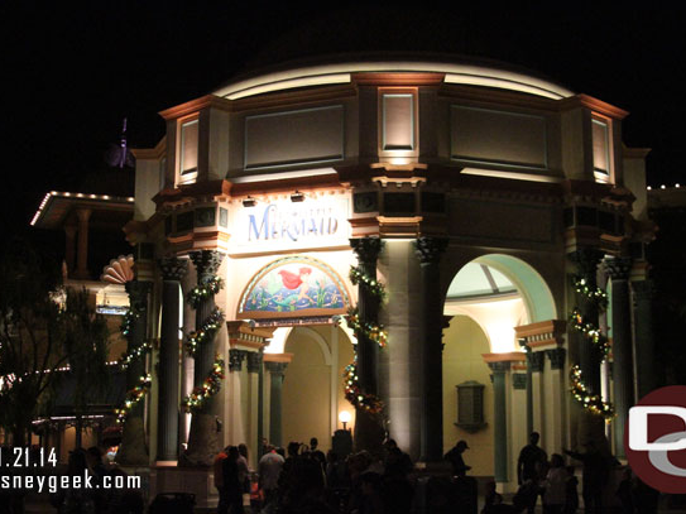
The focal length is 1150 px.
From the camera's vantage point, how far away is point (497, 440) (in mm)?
32938

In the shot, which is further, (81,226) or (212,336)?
(81,226)

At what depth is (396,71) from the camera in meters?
27.9

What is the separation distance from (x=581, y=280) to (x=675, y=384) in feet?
50.0

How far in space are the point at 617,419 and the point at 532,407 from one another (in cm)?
256

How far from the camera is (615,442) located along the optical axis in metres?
28.6

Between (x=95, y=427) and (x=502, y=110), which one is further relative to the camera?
(x=95, y=427)

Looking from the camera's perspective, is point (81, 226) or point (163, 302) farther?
point (81, 226)

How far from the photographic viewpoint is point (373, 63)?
28.3 meters

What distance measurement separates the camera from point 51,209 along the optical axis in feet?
161

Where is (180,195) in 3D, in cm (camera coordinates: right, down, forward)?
(-395, -150, 2792)

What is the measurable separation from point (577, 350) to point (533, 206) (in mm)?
3613

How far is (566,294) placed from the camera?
27.7m

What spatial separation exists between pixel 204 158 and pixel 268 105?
2041 mm

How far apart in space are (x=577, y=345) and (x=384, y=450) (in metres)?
6.00

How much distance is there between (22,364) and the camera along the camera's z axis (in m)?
30.9

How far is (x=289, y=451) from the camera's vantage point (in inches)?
910

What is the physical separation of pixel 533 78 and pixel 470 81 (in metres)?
1.95

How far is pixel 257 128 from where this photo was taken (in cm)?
2810

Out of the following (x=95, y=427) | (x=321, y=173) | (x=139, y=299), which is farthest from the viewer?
(x=95, y=427)

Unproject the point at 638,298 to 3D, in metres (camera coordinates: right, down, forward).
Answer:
(8.07, 1.14, 31.24)

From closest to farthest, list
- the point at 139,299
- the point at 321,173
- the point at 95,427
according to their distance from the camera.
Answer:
the point at 321,173 → the point at 139,299 → the point at 95,427

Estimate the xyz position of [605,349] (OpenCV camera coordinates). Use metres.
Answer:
(6.32, 2.22, 27.55)
